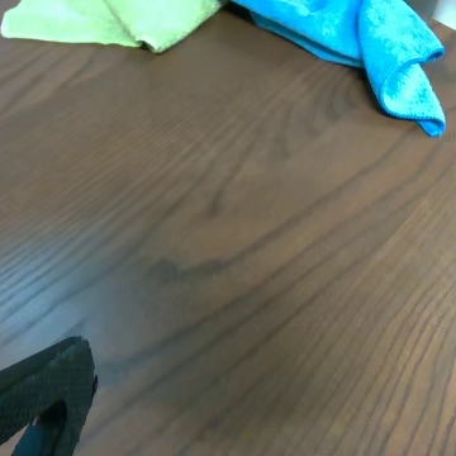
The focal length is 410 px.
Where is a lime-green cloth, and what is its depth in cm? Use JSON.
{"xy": [129, 23], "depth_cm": 35.7}
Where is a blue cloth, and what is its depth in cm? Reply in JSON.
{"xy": [367, 33], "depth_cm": 34.6}
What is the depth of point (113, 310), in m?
0.23
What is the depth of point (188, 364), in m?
0.22
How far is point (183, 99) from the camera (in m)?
0.34
